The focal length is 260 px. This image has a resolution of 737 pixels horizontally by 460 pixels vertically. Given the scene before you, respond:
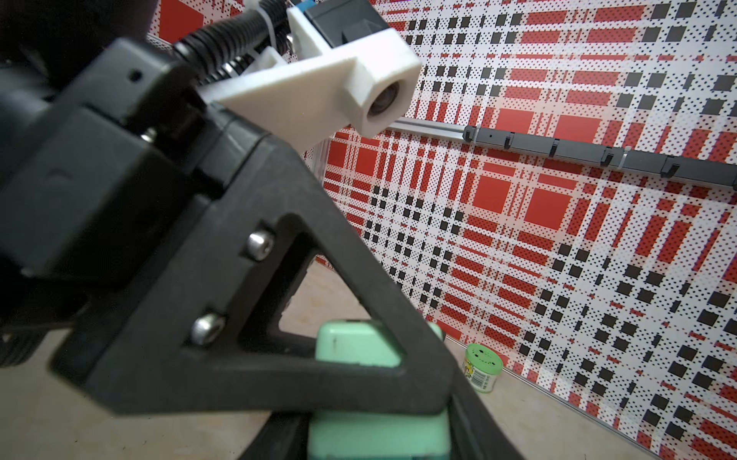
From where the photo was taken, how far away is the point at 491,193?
23.87 inches

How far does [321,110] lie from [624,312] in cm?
67.7

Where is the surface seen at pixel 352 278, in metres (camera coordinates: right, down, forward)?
(-0.005, 0.013, 0.068)

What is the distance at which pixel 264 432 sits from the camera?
0.062 metres

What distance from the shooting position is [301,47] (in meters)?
0.105

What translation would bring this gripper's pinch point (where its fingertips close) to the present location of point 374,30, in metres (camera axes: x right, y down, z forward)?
(0.001, -0.123, 0.008)

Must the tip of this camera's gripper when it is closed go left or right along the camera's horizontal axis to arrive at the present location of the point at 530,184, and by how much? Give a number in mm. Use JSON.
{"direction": "right", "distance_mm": 345}

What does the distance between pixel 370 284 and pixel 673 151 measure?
0.653m

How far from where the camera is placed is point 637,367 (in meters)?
0.495

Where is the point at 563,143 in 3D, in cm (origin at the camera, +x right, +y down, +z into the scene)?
(36.5, -14.6, 49.4)

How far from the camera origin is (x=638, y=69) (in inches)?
18.03

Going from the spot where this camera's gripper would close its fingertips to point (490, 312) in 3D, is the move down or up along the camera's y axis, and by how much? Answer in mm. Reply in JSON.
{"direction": "down", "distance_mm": 152}

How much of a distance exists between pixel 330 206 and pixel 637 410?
2.489 feet

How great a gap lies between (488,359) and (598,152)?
413 millimetres

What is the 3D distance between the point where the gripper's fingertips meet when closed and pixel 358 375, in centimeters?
3.2

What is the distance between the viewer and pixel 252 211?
6.1 centimetres

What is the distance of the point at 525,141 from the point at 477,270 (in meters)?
0.297

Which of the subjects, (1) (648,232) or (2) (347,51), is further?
(1) (648,232)

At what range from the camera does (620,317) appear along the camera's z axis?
50.4cm

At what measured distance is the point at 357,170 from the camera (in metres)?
0.798

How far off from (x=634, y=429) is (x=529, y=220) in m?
0.418

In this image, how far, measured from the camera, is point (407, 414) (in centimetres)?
6.8

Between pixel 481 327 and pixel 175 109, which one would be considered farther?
pixel 481 327

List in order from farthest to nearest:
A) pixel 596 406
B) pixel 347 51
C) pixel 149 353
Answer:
1. pixel 596 406
2. pixel 347 51
3. pixel 149 353

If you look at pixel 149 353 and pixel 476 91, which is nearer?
pixel 149 353

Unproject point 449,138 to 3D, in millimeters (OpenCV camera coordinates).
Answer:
(187, -195, 629)

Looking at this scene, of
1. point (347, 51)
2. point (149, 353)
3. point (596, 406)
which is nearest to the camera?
point (149, 353)
